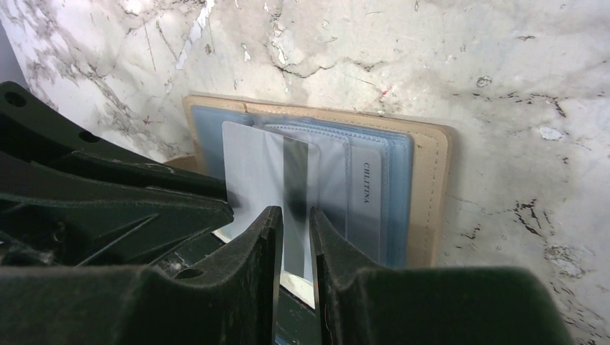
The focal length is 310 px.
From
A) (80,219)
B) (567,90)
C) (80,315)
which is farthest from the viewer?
(80,219)

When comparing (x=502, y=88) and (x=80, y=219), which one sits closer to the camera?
(x=502, y=88)

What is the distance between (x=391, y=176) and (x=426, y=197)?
0.61 inches

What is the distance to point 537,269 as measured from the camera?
4.13 inches

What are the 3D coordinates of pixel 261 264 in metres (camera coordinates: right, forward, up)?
(-0.013, 0.090, -0.026)

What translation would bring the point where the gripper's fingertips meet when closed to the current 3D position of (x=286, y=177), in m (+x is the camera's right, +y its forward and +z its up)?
(-0.005, 0.010, 0.017)

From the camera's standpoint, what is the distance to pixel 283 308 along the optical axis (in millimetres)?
231

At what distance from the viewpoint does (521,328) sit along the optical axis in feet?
0.097

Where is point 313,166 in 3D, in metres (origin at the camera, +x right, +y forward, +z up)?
(0.003, 0.149, 0.004)

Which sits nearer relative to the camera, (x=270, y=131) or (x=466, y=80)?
(x=466, y=80)

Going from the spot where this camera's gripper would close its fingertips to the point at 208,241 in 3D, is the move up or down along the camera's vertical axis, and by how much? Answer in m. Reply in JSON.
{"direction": "down", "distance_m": 0.039}

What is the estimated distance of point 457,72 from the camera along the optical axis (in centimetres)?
9.7

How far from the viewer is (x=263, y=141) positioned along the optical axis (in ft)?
0.516

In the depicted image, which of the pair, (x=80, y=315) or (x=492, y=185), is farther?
(x=492, y=185)

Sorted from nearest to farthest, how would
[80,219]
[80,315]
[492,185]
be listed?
[80,315] → [492,185] → [80,219]

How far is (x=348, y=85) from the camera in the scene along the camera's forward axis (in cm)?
12.3

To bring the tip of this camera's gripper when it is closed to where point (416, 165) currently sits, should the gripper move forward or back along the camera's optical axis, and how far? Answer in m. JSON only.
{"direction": "back", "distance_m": 0.032}

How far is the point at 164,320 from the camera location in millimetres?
38

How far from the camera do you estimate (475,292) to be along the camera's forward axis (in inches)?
1.25

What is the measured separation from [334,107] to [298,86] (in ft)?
0.068

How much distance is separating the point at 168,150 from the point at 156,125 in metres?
0.021

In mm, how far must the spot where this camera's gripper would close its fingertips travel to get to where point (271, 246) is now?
40

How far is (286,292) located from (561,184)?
17.5 centimetres

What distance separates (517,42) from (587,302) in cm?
8.5

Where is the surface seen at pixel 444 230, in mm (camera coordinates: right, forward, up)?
(54, 122, -22)

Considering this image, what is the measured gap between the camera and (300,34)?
0.128m

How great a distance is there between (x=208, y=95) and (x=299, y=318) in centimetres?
16.2
